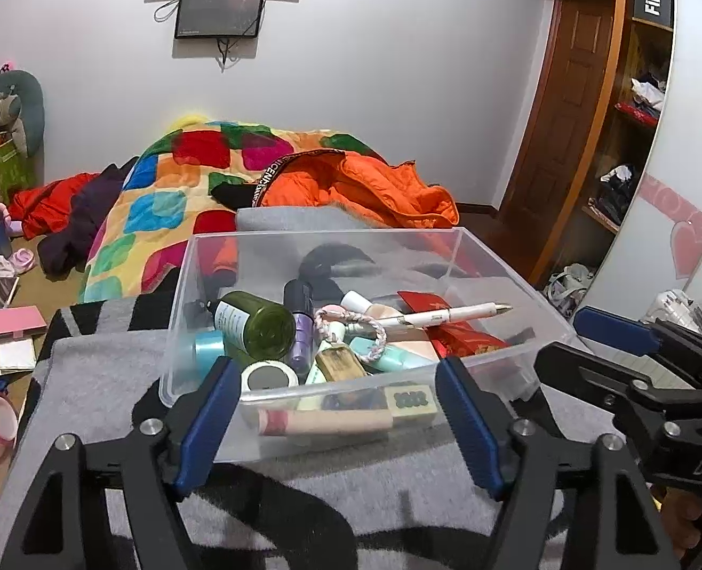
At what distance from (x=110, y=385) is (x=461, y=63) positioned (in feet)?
7.209

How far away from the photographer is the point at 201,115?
1.366 metres

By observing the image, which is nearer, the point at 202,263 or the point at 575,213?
the point at 202,263

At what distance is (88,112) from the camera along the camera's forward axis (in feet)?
3.499

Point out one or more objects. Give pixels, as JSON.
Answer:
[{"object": "cluttered clear bin", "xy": [493, 263]}]

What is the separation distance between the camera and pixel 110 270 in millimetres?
426

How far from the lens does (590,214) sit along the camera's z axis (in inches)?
45.92

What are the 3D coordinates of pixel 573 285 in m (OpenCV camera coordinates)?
(1.074, 0.007, 1.315)

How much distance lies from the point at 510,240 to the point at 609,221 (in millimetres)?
1079

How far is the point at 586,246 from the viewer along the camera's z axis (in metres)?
1.327

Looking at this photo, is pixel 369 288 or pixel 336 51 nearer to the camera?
pixel 369 288

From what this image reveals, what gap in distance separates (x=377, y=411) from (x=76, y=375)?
0.732 ft

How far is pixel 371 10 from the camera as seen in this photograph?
1.262m

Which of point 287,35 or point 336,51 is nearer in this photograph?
point 287,35

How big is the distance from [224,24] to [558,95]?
2.058m

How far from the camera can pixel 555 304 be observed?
1369mm

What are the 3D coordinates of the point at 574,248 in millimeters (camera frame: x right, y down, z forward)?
(1110, -171, 1346)

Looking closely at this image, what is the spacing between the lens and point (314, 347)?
23.3cm
